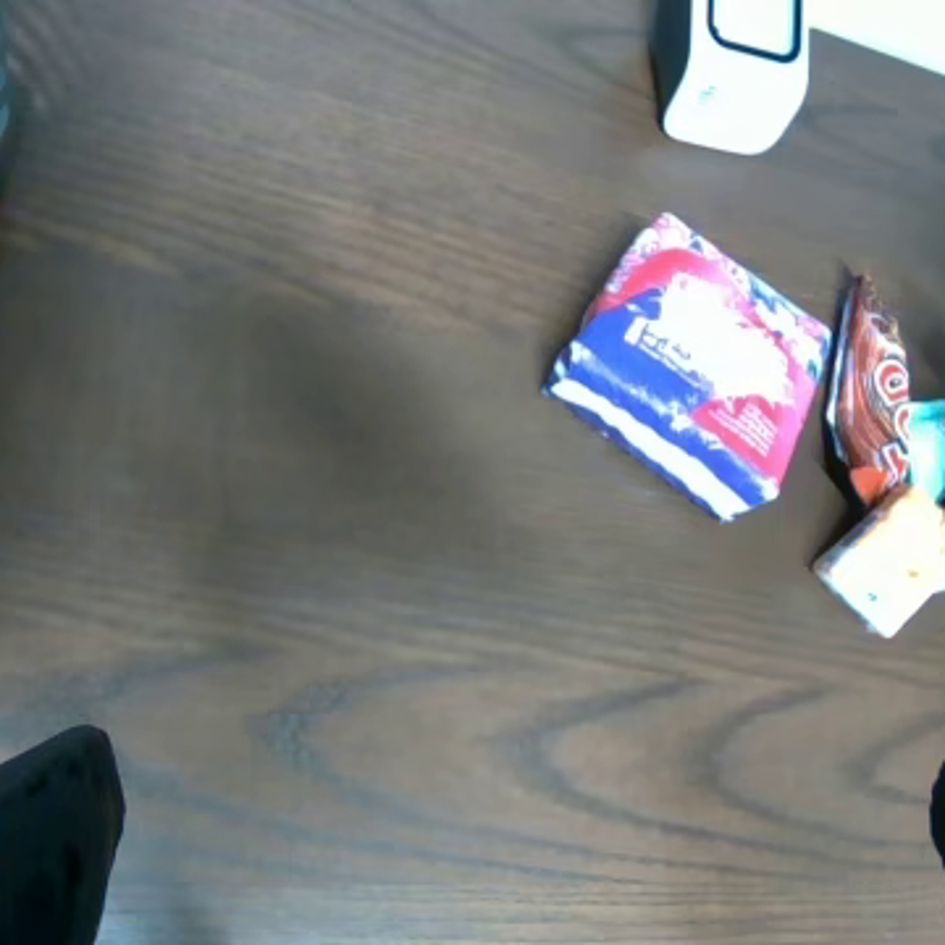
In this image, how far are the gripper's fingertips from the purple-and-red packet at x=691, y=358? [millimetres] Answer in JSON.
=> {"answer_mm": 378}
